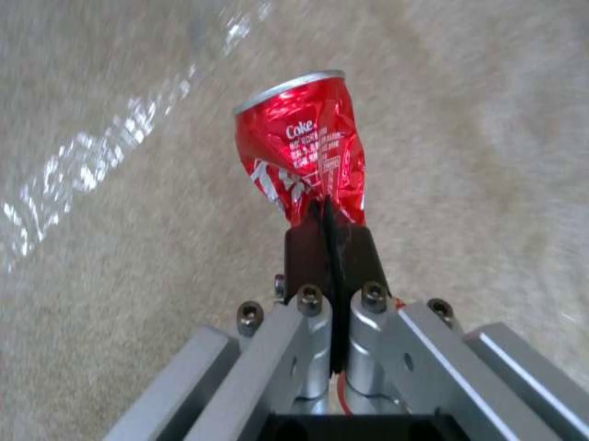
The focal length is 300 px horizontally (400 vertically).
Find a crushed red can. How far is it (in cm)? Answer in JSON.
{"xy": [299, 146], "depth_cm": 12.5}
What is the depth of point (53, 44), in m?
0.284
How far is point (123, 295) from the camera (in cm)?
27.9
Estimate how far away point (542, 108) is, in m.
0.417
